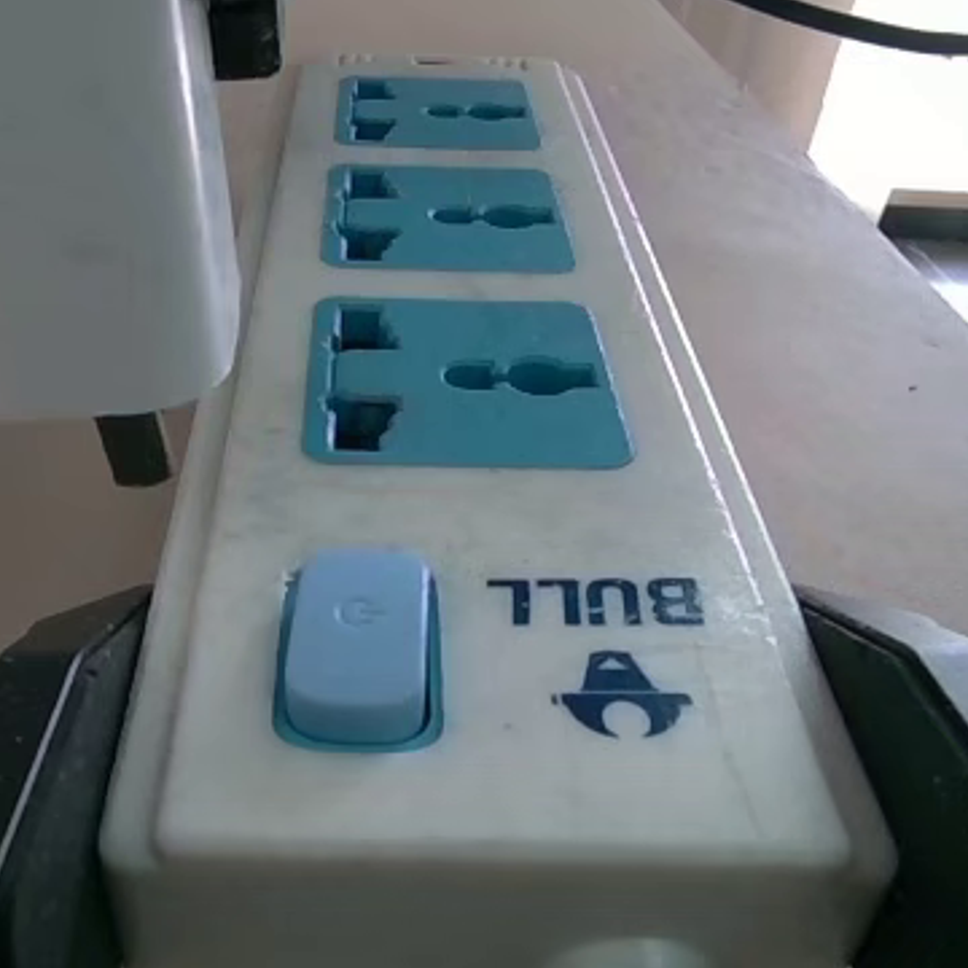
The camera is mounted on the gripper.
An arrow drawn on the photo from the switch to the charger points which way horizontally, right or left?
left
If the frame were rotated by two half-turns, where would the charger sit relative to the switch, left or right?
left
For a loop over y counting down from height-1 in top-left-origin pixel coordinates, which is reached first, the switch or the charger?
the switch
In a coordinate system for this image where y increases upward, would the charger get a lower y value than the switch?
no
